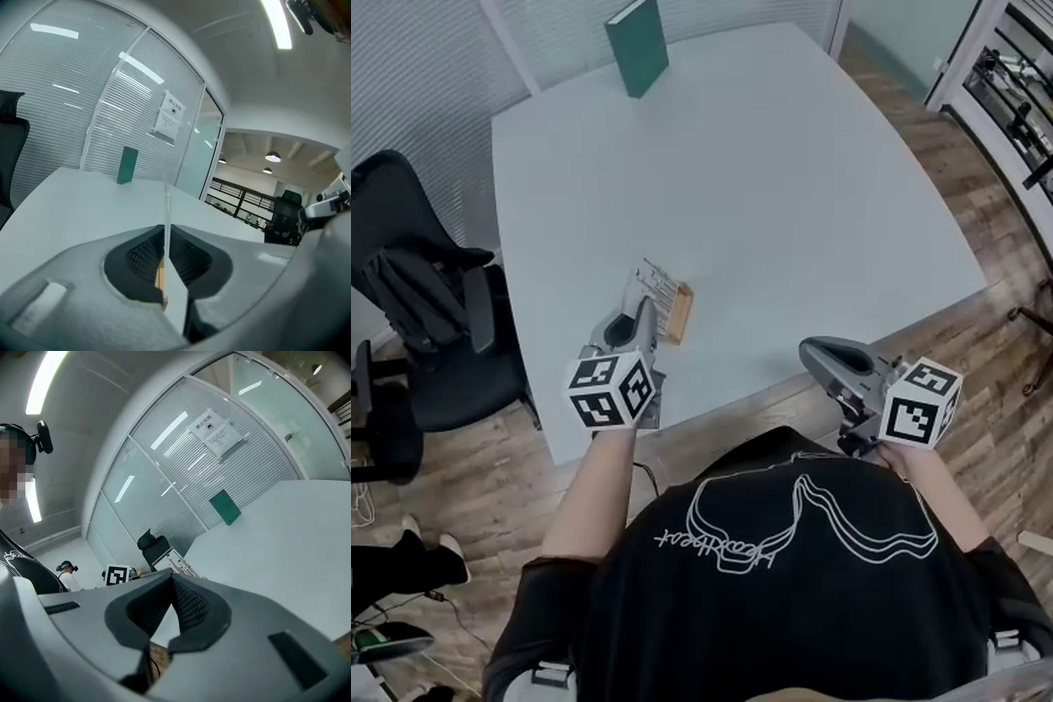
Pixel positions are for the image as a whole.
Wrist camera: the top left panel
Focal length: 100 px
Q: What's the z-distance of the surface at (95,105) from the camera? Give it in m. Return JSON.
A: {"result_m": 0.557}
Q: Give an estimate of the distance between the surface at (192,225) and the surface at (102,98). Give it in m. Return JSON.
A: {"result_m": 1.044}
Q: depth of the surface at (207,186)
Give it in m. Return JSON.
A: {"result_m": 2.140}
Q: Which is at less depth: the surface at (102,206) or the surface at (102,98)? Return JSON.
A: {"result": "surface at (102,206)"}
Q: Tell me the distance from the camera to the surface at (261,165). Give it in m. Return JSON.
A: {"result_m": 4.435}
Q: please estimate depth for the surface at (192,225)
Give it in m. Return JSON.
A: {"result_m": 0.437}
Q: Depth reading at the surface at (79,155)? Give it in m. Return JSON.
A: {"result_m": 0.588}
